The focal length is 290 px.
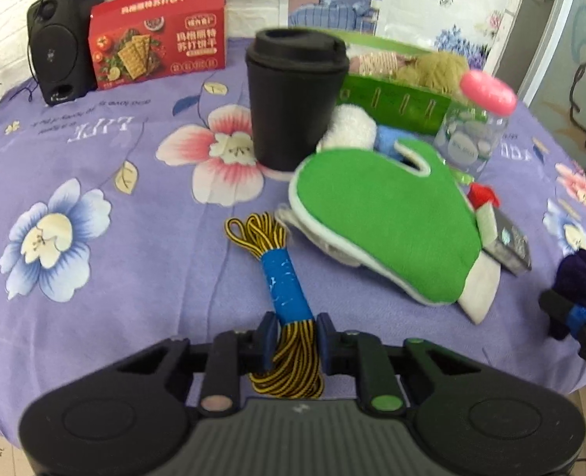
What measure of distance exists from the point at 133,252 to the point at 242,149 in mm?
149

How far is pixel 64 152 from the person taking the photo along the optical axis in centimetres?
26.3

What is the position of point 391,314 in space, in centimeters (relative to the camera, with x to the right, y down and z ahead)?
(6.6, 5.1, 18.1)

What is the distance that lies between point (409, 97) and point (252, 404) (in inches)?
13.69

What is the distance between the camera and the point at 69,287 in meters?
0.169

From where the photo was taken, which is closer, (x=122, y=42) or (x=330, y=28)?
(x=122, y=42)

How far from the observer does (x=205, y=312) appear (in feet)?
0.560

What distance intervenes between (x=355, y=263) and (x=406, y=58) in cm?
33.0

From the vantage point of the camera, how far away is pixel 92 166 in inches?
9.75

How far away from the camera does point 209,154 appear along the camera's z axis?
0.875ft

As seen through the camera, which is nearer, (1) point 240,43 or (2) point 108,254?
(2) point 108,254

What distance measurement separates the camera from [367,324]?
0.176 metres

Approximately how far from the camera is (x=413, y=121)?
12.86 inches

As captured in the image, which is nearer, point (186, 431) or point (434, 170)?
point (186, 431)

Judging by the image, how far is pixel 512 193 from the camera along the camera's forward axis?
0.947 feet

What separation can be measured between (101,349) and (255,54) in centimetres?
23.1

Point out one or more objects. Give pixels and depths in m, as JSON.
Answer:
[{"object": "green mitt", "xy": [383, 223], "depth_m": 0.183}]

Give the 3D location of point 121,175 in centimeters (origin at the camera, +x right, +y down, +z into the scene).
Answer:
(-16.5, -6.1, 24.1)
